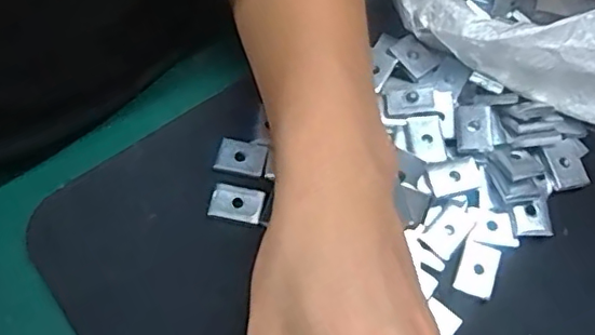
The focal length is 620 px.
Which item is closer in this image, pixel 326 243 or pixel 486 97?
pixel 326 243

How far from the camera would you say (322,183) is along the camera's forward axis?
0.246m

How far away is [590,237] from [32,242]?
0.301 meters

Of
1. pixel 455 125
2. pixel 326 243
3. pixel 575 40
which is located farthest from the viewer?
pixel 455 125

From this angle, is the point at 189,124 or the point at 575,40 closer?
the point at 575,40

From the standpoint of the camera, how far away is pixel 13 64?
274 millimetres

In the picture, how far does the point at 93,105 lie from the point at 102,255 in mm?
87

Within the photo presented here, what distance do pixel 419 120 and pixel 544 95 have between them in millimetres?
73

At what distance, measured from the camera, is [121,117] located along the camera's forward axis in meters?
0.373

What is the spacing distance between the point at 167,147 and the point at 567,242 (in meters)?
0.228

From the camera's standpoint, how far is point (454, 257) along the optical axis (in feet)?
1.074

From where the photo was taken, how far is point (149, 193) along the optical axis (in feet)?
1.124

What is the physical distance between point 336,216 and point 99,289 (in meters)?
0.152

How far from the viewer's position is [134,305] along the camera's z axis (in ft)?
1.057

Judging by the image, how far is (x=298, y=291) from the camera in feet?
0.752

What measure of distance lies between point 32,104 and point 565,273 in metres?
0.291

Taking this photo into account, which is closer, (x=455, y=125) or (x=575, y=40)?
(x=575, y=40)

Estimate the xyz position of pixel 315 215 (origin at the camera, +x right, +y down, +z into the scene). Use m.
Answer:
(0.007, 0.018, 0.241)

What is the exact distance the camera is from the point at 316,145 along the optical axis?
0.254 meters

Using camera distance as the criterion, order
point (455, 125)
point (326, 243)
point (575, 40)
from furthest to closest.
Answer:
point (455, 125)
point (575, 40)
point (326, 243)

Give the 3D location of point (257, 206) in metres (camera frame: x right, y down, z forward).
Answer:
(-0.022, 0.021, 0.338)

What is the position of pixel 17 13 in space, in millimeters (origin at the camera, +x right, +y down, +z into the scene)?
(-112, -62, 249)

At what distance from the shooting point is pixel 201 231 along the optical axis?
0.336 meters
